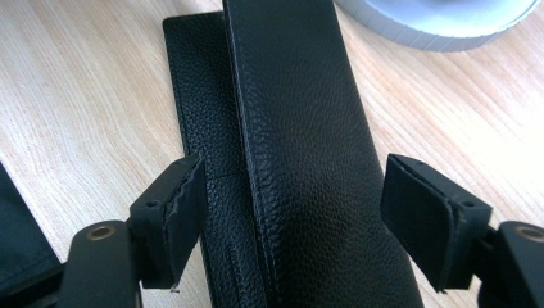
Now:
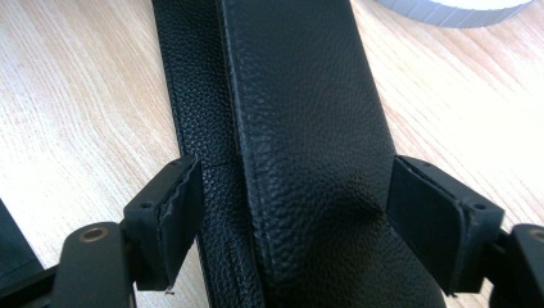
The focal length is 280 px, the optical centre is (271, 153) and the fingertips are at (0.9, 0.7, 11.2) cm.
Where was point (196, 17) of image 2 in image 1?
[203, 43]
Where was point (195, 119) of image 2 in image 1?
[200, 135]
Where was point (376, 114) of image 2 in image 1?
[362, 132]
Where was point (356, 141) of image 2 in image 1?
[344, 156]
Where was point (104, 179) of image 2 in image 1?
[118, 187]
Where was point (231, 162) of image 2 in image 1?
[232, 174]
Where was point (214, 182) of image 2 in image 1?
[217, 192]
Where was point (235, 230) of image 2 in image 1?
[235, 235]
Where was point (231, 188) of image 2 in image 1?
[232, 197]
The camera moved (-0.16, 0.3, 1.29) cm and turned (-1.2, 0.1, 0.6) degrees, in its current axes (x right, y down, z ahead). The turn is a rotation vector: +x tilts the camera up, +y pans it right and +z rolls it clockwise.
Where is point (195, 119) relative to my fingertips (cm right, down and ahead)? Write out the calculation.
Same point in image 1: (200, 135)
Lens distortion: small, but there's too little parallax to triangulate reliably
Depth: about 11.4 cm
Right of the camera = (x - centre x) * depth / focal length = (195 - 271) * 11.4 / 280 = -3.1 cm
Down from the camera = (y - centre y) * depth / focal length = (119 - 153) * 11.4 / 280 = -1.4 cm
From the fingertips = (right, down, depth) - fingertips = (-3.1, -1.4, 11.4) - (0.9, 0.7, 11.2) = (-4.0, -2.1, 0.2) cm
Between the fingers? no
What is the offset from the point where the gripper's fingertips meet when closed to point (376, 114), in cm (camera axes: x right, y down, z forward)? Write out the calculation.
Same point in image 1: (362, 132)
Lens distortion: small
Without the rotation = (362, 132) rotated by (1.2, -0.1, -0.6) degrees = (361, 125)
Disparity in x = 361 - 376 = -15 px
Pixels from centre = 361 - 271 = 90 px
Depth = (focal length * move right - pixels from centre * move ahead) / disparity = (280 * (-0.16) - 90 * 1.29) / (-15) = (-44.8 - 116.1) / (-15) = -160.9 / (-15) = 10.7 cm
Right of the camera = (x - centre x) * depth / focal length = (376 - 271) * 10.7 / 280 = 4.0 cm
Down from the camera = (y - centre y) * depth / focal length = (114 - 153) * 10.7 / 280 = -1.5 cm
From the fingertips = (right, down, depth) - fingertips = (4.0, -1.5, 10.7) - (0.9, 0.7, 11.2) = (3.1, -2.2, -0.5) cm
Between the fingers? no
